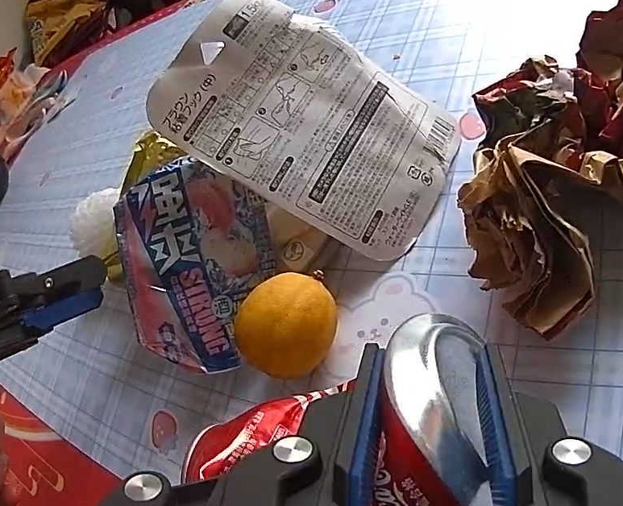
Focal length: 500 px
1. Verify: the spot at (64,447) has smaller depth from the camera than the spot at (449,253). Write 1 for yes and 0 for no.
0
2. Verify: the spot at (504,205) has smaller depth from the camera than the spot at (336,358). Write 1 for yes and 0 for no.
1
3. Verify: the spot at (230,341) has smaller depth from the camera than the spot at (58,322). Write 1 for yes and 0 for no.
1
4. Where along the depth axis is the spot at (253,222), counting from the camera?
about 11.0 inches
